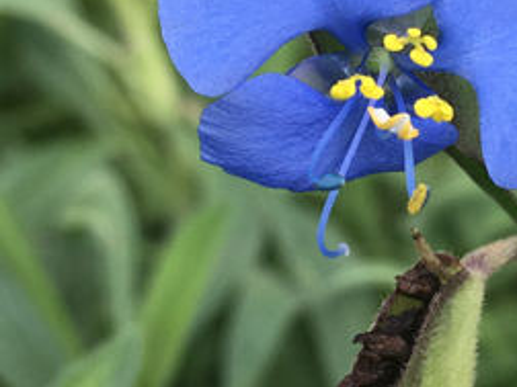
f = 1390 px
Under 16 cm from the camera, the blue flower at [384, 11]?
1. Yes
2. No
1
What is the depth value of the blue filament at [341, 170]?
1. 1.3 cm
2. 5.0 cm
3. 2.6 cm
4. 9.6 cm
4
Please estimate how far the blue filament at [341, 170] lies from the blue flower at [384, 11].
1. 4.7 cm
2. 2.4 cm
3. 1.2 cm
3
